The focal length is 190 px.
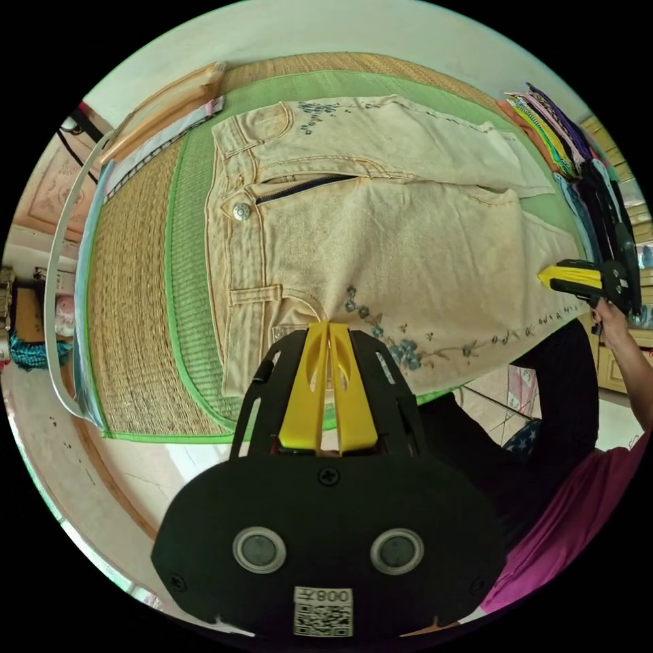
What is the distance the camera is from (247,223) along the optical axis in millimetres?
272

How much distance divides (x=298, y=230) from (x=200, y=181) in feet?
0.913

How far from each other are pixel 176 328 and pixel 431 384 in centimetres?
45.3

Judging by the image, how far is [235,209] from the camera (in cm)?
25.6

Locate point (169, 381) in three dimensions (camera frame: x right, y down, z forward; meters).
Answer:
(-0.315, 0.096, 0.282)

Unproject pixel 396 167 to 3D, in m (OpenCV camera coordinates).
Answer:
(0.119, -0.305, 0.265)

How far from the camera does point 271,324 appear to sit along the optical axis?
282mm

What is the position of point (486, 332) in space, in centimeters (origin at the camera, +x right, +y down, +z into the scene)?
(29.1, 0.1, 29.1)

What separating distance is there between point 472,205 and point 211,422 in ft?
2.216

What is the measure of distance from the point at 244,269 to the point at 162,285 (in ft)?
0.618

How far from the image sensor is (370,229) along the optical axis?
0.280 m

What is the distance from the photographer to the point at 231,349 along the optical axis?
282 mm

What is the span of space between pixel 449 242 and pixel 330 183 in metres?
0.236

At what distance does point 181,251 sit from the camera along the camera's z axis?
0.277 m

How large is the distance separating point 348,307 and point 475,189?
41.5 centimetres

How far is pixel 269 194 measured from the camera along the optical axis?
0.846 feet

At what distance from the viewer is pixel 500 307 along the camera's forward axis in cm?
29.9

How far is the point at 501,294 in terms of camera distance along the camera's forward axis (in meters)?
0.300
